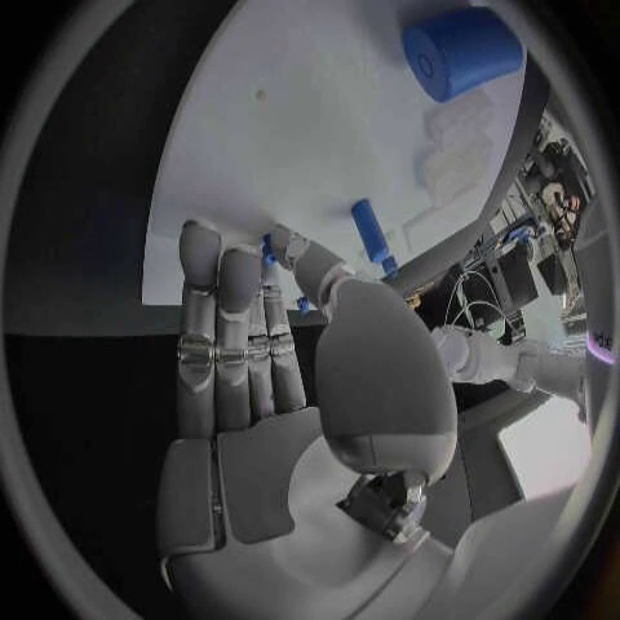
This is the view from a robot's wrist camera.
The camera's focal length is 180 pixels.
What is the depth value of the spot at (435, 147)? Reply in plain English.
It's about 3.6 inches away.
What distance is the spot at (402, 154) from the camera at? Reply in plain English.
The spot at (402, 154) sits about 3.8 inches away.
Depth to the spot at (249, 196), please. Reply in plain English.
3.5 inches or so.
the spot at (319, 171) or the spot at (273, 226) nearer to camera
Reply in plain English.
Going with the spot at (319, 171).
Tell me the distance from the viewpoint to the spot at (208, 193). Reply in plain English.
It's about 3.0 inches away.
Taking 6 inches as the threshold, is the spot at (353, 134) beyond it from the camera?
no
How far would I have to move to get from the spot at (353, 134) to the spot at (402, 154) in a straight line? Reply in plain English.
That's roughly 1.9 inches.
